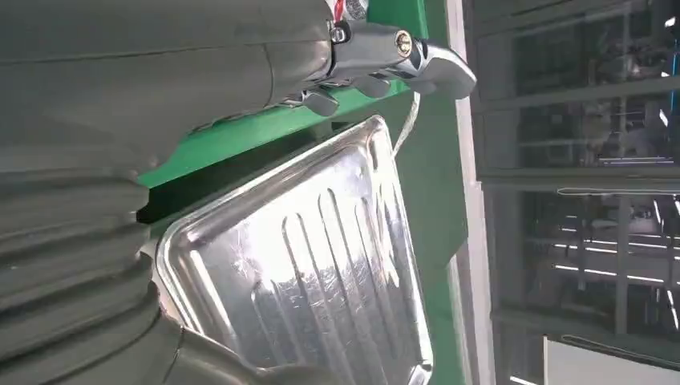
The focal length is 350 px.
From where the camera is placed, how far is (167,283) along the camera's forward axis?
0.596 feet
